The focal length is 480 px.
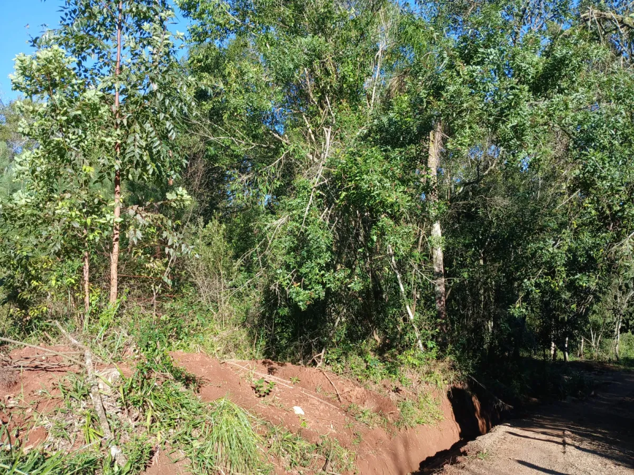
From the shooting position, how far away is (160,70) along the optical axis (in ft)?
24.0

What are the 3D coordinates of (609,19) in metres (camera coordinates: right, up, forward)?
(7.18, 5.35, 11.90)

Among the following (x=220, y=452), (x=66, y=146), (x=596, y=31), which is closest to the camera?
(x=220, y=452)

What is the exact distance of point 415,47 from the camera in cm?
1390

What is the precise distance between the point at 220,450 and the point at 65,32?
6175mm

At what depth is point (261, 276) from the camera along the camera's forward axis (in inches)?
417

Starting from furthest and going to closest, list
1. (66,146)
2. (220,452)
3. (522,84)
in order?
(522,84) → (66,146) → (220,452)

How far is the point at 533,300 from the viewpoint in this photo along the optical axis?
1360cm

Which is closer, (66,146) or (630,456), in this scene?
(66,146)

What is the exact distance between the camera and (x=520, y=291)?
1337cm

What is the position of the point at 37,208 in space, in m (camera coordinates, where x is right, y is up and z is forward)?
(-3.97, 0.41, 6.88)

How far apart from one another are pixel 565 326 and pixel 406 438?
1197 cm

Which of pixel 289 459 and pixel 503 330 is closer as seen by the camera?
pixel 289 459

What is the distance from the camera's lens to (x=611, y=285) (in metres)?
12.7

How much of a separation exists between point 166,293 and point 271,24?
8.25 metres

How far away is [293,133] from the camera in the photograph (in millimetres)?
13234

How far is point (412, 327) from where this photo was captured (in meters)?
11.0

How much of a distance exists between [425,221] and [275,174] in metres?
4.20

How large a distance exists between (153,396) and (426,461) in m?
6.12

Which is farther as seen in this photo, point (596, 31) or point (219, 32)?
point (219, 32)

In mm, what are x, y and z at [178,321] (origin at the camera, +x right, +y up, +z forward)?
(-2331, -1408, 8148)

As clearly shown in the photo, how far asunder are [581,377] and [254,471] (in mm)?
16503

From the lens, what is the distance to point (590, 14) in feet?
37.7
